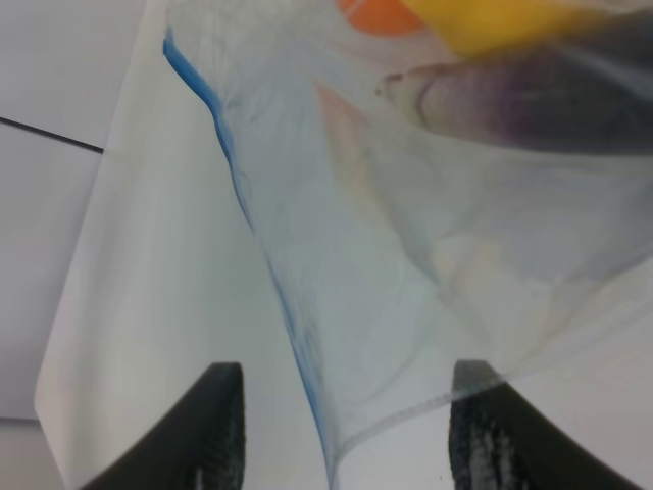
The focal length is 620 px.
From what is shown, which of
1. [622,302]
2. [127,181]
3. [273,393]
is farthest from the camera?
[127,181]

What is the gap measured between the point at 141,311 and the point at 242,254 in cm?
15.0

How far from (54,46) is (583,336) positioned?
2.194ft

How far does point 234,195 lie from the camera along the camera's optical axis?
16.29 inches

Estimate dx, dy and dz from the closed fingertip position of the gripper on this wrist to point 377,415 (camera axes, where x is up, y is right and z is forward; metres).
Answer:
(-0.045, 0.019, 0.154)

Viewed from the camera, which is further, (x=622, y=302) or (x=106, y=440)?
(x=622, y=302)

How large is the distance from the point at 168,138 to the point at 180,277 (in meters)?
0.140

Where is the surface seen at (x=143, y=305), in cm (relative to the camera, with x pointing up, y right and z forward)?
(-4.8, -14.8, 49.7)

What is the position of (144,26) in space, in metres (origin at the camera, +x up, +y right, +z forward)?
(0.242, -0.203, 0.689)

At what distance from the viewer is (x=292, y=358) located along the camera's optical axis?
329 millimetres

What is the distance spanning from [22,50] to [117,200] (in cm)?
22.0

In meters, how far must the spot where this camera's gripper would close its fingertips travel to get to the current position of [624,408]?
0.049

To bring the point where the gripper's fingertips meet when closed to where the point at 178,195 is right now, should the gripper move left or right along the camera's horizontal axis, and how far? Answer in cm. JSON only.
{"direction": "left", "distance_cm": 12.0}

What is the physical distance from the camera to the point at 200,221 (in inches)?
17.57

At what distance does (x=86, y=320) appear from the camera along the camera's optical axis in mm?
606

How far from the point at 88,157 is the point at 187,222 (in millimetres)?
353

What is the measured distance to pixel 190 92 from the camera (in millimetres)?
510

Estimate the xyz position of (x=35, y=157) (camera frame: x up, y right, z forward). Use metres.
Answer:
(0.101, -0.337, 0.721)

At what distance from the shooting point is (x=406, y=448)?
10.16 inches

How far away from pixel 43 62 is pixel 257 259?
46.7 cm

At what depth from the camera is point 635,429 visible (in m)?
0.090

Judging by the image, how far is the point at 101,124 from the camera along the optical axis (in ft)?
2.437

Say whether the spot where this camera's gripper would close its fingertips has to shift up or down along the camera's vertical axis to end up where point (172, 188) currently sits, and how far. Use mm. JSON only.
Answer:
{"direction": "up", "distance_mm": 76}

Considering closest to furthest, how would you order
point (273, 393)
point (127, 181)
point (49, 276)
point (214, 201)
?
point (273, 393) < point (214, 201) < point (127, 181) < point (49, 276)

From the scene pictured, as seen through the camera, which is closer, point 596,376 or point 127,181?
point 596,376

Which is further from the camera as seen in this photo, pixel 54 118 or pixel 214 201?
pixel 54 118

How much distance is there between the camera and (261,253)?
0.371 meters
